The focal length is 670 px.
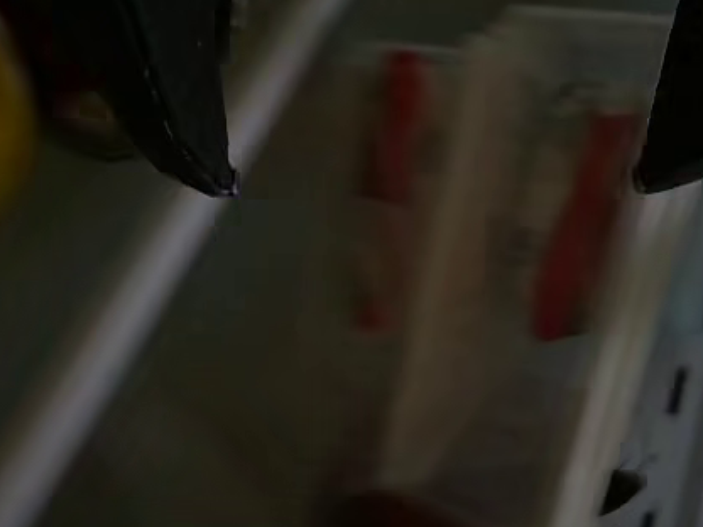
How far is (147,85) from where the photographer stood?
0.08 m

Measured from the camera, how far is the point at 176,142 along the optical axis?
8.8 centimetres

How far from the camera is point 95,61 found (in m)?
0.08

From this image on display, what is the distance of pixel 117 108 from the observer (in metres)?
0.08

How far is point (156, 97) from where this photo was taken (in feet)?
0.26

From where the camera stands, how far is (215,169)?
4.05 inches

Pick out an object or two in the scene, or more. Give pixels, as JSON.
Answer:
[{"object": "stacked containers", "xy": [512, 287]}]

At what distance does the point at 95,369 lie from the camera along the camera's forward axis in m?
0.15

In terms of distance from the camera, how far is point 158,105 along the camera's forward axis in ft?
0.27

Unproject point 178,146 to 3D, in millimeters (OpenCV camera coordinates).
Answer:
(-23, -16, 89)
